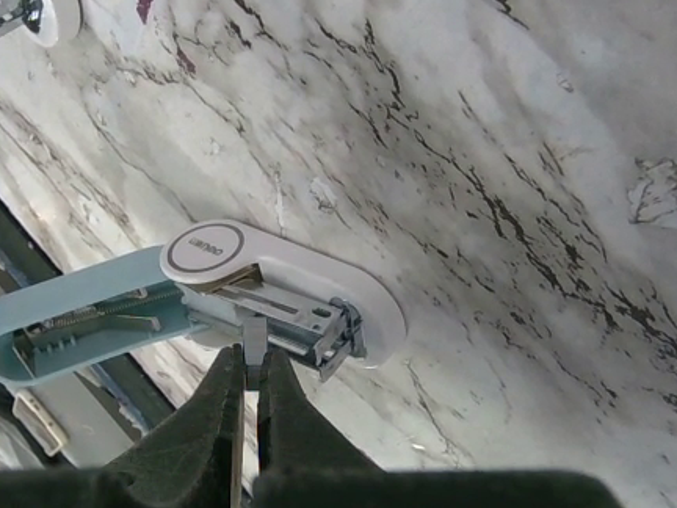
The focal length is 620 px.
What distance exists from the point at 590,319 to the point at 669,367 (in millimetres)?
15

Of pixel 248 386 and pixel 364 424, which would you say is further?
pixel 364 424

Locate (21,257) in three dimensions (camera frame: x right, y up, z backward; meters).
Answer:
(-0.189, -0.002, -0.351)

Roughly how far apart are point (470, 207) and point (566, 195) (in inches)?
0.73

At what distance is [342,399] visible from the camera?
0.192 meters

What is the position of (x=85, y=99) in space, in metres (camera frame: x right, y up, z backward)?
(-0.079, 0.048, -0.187)

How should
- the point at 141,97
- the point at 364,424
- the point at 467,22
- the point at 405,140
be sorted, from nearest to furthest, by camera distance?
the point at 467,22 < the point at 405,140 < the point at 141,97 < the point at 364,424

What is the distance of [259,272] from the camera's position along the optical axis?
0.520ft

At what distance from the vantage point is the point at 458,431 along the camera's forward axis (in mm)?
161

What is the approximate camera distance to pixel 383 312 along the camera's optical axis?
0.145 meters

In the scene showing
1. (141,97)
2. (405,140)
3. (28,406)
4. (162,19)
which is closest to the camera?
(405,140)

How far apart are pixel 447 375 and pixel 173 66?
0.100 metres

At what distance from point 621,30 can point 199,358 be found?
0.207 metres

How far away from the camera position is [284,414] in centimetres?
9.7

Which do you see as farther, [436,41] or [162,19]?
[162,19]

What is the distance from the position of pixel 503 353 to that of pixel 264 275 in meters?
0.062

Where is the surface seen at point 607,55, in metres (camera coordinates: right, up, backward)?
(0.036, 0.027, -0.087)

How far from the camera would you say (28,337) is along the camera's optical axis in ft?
0.487

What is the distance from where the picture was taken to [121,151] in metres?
0.191

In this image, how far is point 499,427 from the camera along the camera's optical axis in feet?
0.489

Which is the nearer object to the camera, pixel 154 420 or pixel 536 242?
pixel 536 242

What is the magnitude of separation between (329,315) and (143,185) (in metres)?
0.087

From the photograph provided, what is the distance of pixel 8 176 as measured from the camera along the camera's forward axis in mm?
278
